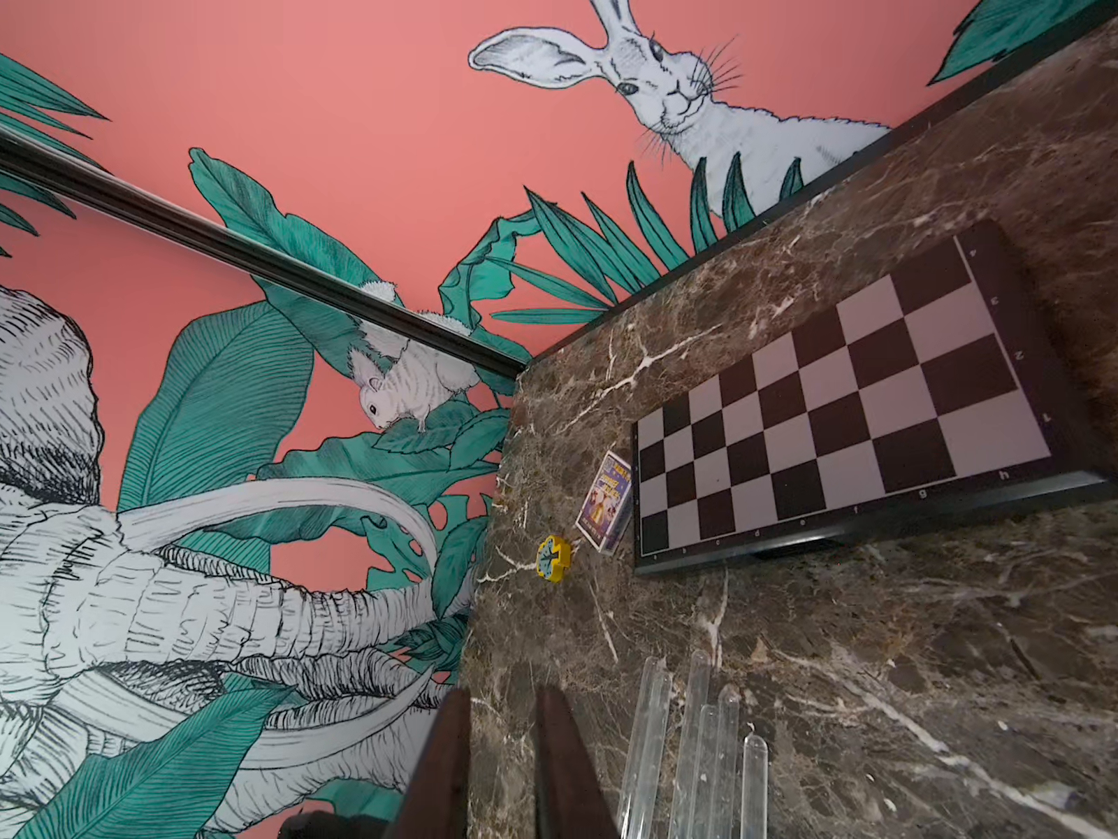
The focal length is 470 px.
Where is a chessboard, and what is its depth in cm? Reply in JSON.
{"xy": [905, 417], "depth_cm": 26.2}
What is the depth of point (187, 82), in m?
0.50
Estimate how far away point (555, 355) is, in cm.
75.3
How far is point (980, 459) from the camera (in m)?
0.23
